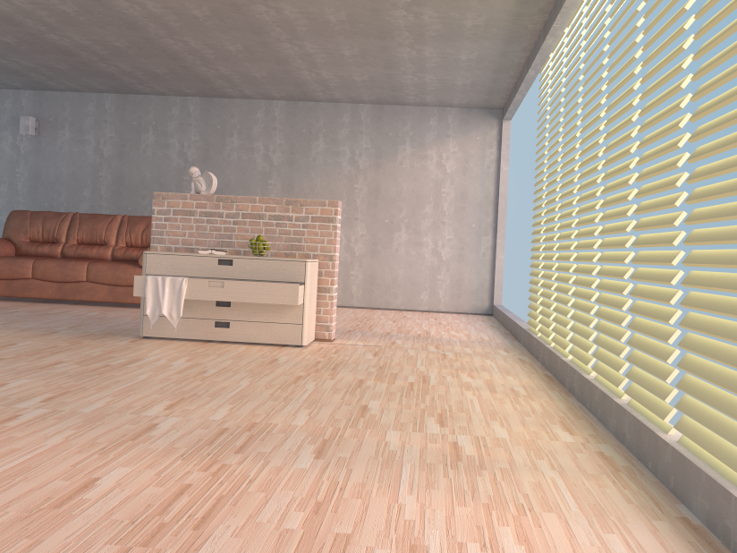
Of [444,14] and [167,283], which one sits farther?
[444,14]

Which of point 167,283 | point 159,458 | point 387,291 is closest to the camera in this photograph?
point 159,458

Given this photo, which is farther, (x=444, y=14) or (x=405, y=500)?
(x=444, y=14)

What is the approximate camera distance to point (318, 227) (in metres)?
5.93

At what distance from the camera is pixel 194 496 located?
7.16 feet

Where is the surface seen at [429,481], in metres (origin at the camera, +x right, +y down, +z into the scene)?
(0.19, 0.62, 2.41)

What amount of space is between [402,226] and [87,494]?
7.56m

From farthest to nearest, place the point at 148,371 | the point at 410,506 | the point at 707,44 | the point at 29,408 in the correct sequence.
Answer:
1. the point at 148,371
2. the point at 29,408
3. the point at 707,44
4. the point at 410,506

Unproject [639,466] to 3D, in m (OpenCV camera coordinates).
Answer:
(0.93, 0.65, 2.70)

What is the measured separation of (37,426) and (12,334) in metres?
2.90

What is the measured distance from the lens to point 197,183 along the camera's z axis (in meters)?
6.05

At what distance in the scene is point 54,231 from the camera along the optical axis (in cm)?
880

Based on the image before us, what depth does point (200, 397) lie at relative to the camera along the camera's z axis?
3.57m

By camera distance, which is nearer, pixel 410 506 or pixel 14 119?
pixel 410 506

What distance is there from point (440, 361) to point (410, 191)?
4615 mm

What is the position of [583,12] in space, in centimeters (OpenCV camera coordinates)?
(123, -150, 445)

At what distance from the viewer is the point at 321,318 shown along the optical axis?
595 cm

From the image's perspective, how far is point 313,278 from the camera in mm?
5671

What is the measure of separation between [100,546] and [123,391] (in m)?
1.90

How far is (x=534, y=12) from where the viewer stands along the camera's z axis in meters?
5.64

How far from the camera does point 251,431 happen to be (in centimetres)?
296

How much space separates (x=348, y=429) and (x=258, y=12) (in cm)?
400

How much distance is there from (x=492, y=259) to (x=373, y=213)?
153 centimetres
